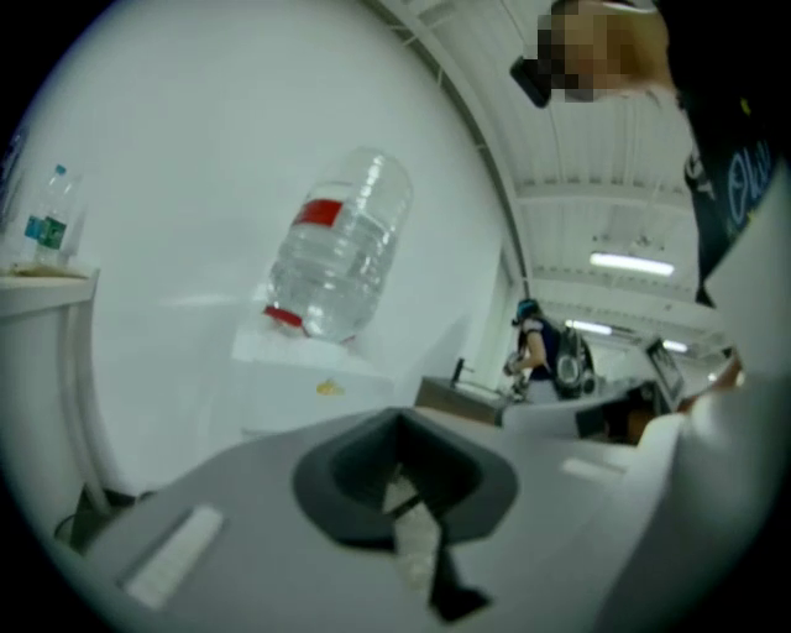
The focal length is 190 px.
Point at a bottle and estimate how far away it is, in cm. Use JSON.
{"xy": [328, 276], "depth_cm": 31.3}
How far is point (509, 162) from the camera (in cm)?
143.4
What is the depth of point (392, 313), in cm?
83.2
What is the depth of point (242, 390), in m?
0.189
